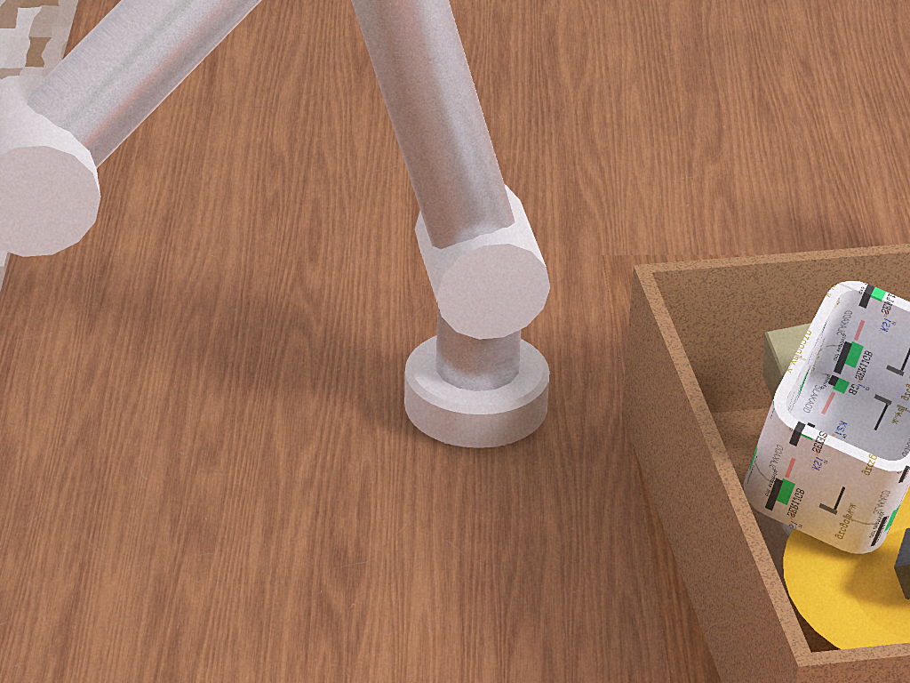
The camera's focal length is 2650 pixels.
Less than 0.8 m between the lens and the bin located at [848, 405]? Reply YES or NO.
NO
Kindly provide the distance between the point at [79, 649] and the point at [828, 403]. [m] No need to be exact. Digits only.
0.5
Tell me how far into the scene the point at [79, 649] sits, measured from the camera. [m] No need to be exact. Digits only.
1.6
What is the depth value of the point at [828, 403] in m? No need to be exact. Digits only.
1.6
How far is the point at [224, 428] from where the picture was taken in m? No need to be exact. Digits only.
1.7
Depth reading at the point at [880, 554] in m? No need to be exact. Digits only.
1.6
